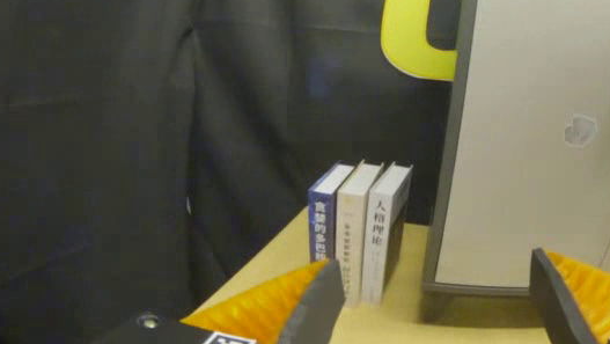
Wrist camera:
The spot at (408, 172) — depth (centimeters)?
approximately 67.1 cm
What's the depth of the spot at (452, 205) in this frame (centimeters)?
approximately 47.0 cm
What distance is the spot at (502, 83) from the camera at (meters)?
approximately 0.386 m
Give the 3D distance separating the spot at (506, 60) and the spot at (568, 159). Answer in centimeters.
approximately 17.2 cm
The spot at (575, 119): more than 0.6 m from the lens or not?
no
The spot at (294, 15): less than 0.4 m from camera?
no
